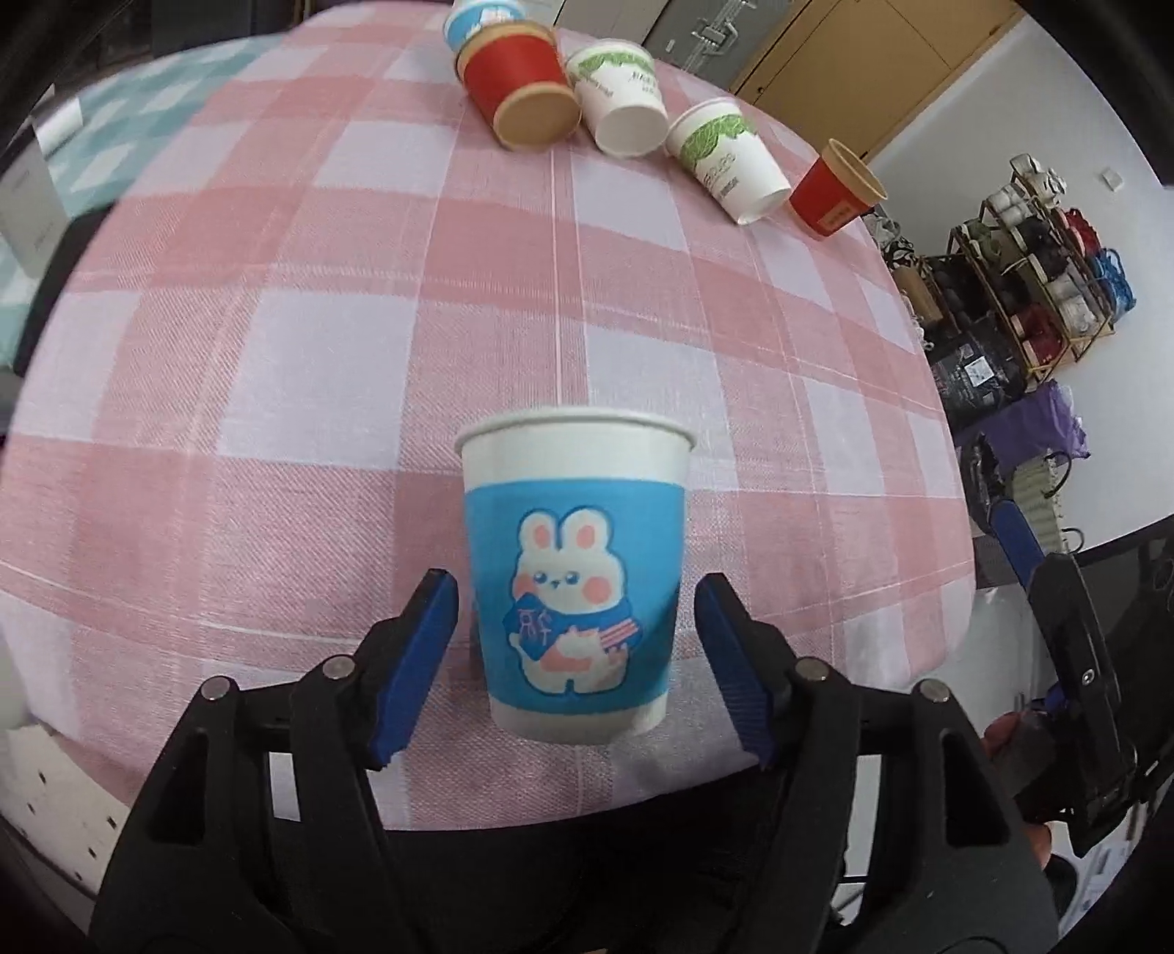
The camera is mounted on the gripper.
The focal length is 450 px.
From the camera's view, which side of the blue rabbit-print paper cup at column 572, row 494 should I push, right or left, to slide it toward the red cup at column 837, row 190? left
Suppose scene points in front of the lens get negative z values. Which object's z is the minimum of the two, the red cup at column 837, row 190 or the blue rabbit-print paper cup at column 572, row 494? the red cup
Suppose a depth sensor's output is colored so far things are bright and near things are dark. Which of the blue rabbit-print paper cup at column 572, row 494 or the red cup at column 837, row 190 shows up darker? the blue rabbit-print paper cup
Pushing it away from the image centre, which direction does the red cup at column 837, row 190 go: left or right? right
